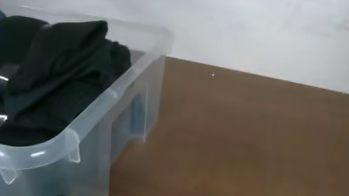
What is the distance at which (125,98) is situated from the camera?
265 mm

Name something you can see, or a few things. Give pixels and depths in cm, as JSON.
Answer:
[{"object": "white wall", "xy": [317, 17], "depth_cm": 51.9}, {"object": "black garment", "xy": [29, 68], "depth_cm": 23.5}]

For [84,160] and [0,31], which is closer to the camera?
[84,160]

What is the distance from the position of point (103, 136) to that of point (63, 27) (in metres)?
0.11

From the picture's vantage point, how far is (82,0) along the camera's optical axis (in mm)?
676

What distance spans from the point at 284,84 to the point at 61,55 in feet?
1.53

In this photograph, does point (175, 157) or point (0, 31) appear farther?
point (175, 157)

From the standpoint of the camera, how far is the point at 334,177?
33.8cm

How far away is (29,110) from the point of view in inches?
9.11

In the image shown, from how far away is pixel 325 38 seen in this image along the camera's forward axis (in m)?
0.53

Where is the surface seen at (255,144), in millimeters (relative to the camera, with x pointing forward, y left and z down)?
(391, -120, 68)

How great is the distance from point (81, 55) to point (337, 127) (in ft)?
1.36

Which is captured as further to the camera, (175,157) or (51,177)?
(175,157)

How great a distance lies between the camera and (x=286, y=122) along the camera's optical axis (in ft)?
1.47

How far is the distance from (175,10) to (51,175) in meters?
0.49

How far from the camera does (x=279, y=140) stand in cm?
40.2

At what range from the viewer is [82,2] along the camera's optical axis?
679mm

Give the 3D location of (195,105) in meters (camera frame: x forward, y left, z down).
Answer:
(0.476, -0.038, 0.014)
